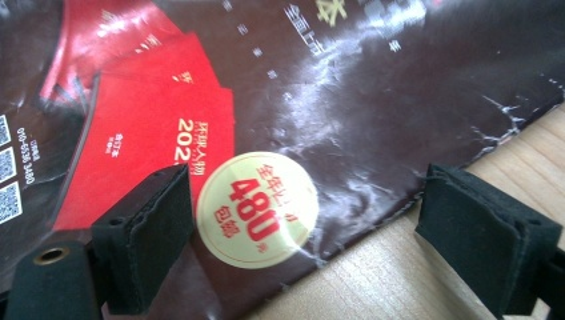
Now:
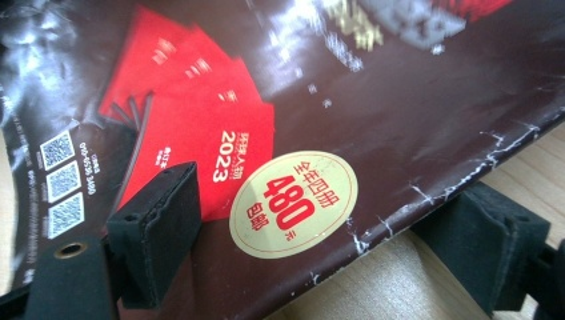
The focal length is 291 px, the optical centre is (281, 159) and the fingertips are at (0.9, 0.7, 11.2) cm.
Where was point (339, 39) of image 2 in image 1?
[300, 15]
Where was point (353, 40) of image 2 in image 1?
[315, 8]
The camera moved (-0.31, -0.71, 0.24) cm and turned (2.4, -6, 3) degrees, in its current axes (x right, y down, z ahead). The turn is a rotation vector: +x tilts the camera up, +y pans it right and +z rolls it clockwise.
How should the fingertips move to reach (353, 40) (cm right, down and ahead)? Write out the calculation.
Match in image 1: (315, 8)
Lens distortion: small, but there's too little parallax to triangulate reliably
Depth by eye ≈ 12.4 cm
Right of the camera = (x − centre x) × depth ÷ focal length = (353 − 281) × 12.4 ÷ 291 = 3.1 cm
Down from the camera = (y − centre y) × depth ÷ focal length = (40 − 159) × 12.4 ÷ 291 = -5.1 cm
Offset = (right, down, depth) − fingertips = (3.1, -5.1, 12.4) − (0.9, 0.7, 11.2) = (2.2, -5.8, 1.2) cm
If I closed now, would that point be between the fingertips? no
